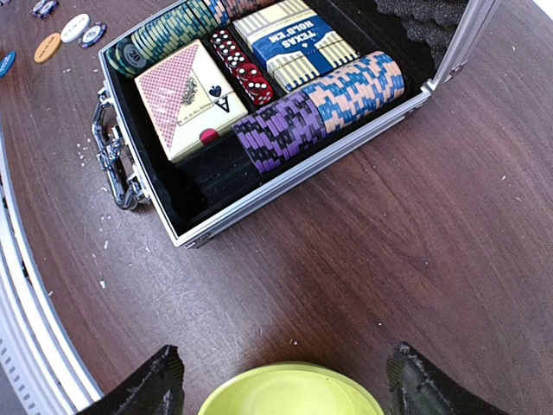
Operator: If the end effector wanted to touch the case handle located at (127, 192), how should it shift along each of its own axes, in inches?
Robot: Left by 4.5 inches, then up by 0.7 inches, then forward by 4.7 inches.
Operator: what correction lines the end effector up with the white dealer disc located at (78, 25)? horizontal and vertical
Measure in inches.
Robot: Left by 10.4 inches, then up by 7.6 inches.
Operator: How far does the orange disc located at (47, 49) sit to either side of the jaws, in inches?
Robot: Left by 12.3 inches.
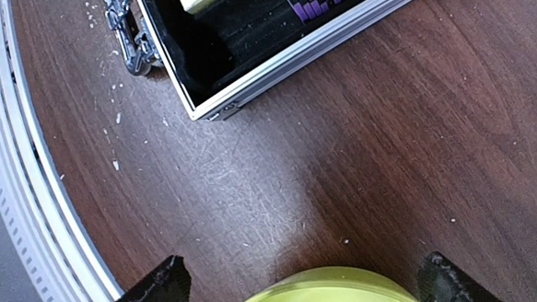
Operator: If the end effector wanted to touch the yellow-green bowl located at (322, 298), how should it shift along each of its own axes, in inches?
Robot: Right by 0.5 inches, then down by 3.0 inches, then forward by 1.4 inches.
